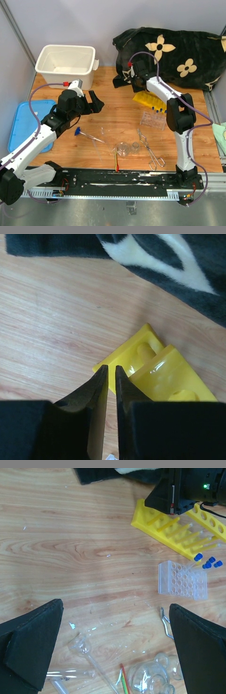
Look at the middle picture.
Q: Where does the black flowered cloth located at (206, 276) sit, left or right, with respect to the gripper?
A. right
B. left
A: A
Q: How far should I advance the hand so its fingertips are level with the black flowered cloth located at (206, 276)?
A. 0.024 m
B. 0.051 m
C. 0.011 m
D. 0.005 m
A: A
